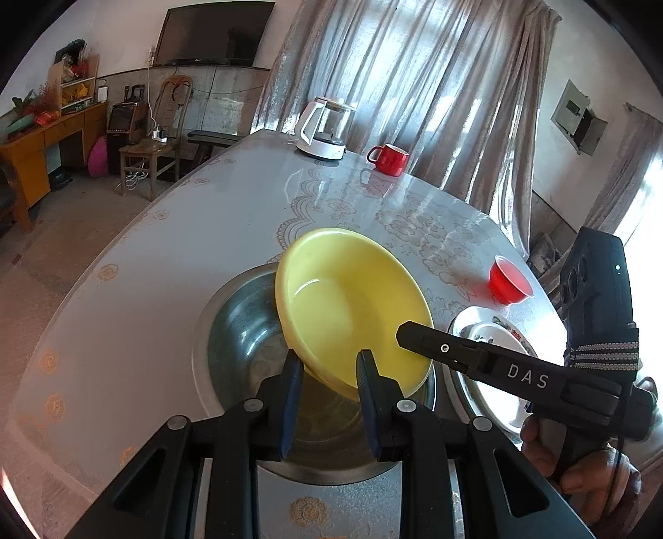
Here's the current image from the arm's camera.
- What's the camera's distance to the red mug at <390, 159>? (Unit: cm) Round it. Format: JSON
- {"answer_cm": 69}
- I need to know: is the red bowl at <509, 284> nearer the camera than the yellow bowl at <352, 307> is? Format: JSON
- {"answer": false}
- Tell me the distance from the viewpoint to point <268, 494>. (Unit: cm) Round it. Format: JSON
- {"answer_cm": 13}
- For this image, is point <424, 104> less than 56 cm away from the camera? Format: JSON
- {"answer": false}
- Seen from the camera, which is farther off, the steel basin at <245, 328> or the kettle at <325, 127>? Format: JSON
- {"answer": "kettle"}
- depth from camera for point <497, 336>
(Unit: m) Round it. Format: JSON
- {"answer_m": 0.29}
